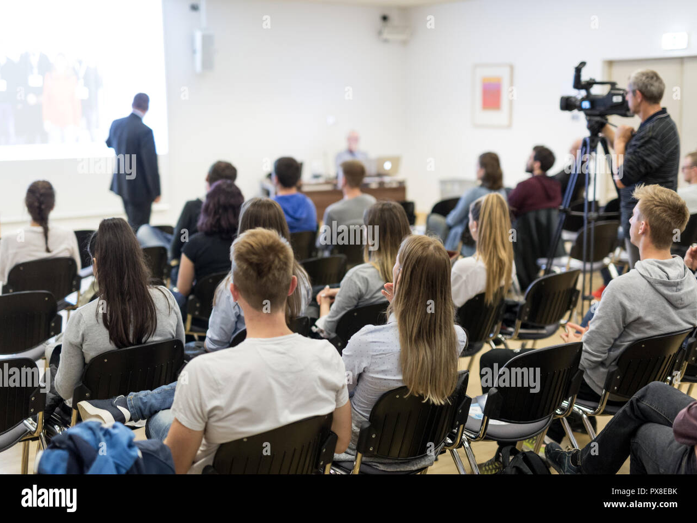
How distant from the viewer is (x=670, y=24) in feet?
24.4

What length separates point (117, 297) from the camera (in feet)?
7.53

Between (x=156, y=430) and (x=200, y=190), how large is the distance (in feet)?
23.7

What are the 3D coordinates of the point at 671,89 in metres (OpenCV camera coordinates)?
(3.67, -1.96, 7.65)

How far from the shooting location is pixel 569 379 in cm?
246

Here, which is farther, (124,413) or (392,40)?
(392,40)

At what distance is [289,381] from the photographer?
1.71m

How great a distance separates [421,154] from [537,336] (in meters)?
7.35

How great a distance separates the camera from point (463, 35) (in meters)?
9.63

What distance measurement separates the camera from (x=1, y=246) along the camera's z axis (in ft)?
12.9

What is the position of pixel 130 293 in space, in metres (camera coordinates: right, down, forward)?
(-0.75, 0.11, 2.32)

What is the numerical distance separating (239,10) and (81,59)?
7.72 feet

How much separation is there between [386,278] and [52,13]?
19.6 ft

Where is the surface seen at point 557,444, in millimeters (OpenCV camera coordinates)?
(792, 694, 2550)

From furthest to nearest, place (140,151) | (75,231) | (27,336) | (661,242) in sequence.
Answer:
(140,151) > (75,231) > (27,336) > (661,242)

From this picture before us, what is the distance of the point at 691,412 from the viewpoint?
6.22 ft

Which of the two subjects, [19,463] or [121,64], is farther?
[121,64]

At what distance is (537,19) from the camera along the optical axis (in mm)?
8708

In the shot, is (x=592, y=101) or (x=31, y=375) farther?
(x=592, y=101)

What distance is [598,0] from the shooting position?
8028 millimetres

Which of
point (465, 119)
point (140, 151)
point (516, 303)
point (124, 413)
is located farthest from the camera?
point (465, 119)

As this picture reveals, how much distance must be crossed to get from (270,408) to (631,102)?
3331 millimetres

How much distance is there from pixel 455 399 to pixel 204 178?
7394mm
